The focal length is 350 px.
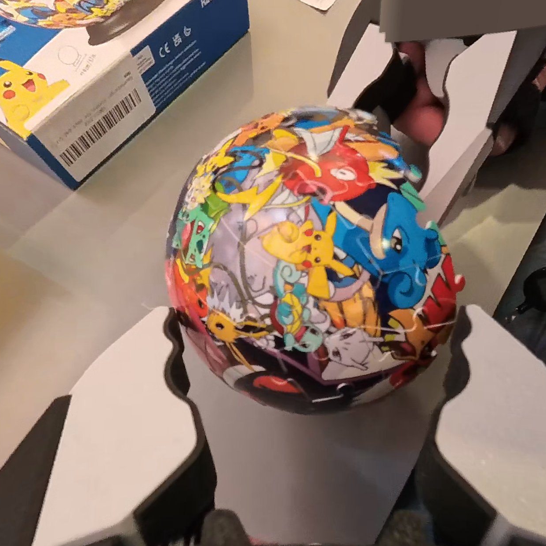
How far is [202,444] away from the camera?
7.0cm

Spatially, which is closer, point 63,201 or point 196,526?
point 196,526

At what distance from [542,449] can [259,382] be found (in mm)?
81

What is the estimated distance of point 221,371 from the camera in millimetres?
126

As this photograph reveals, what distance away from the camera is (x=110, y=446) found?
0.071 metres

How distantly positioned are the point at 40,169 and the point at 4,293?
0.289 feet

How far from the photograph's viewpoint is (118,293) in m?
0.241

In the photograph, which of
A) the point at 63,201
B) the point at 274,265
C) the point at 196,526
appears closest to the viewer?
the point at 274,265

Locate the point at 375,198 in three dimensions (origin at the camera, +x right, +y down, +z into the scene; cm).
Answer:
(3.0, -2.0, 10.4)

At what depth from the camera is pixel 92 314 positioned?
23.6cm

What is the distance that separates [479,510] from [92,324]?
0.233 m

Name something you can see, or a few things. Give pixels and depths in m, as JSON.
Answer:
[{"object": "puzzle ball", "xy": [313, 267], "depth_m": 0.101}]

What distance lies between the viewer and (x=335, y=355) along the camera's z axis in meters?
0.103

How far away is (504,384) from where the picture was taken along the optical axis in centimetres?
7.6

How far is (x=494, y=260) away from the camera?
23.6cm

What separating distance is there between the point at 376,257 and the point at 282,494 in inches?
6.21

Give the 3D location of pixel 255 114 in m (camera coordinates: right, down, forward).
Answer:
(-0.010, -0.115, 0.294)
